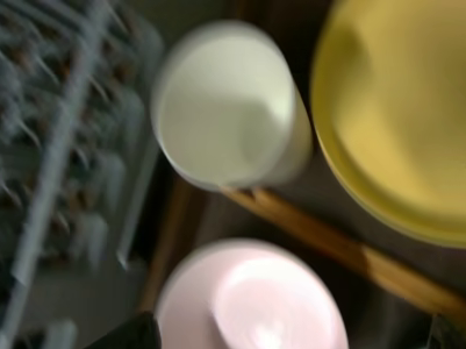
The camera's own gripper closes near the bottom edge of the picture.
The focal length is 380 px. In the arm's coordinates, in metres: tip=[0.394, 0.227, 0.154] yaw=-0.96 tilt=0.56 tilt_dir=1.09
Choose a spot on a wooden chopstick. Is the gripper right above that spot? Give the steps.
Wooden chopstick: at (434, 298)
Going straight down, the gripper lands at: (356, 275)
Offset right in the image ~ 0.047 m
Offset up in the image ~ -0.011 m
Image right, in the arm's axes = (cos(yaw), sin(yaw)) = (cos(-0.96), sin(-0.96)) = (0.574, -0.819)
Image up, in the arm's axes = (-sin(yaw), cos(yaw)) = (0.819, 0.574)
Move = offset right * image right + offset up * image up = 0.047 * (0.574, -0.819) + (-0.011) * (0.819, 0.574) = (0.018, -0.045) m
Target = tip + move = (0.394, 0.227) + (0.018, -0.045) = (0.412, 0.182) m
Length of the move = sqrt(0.018**2 + (-0.045)**2) = 0.048 m
Lined up (within 0.02 m)? 0.048 >= 0.02, so no
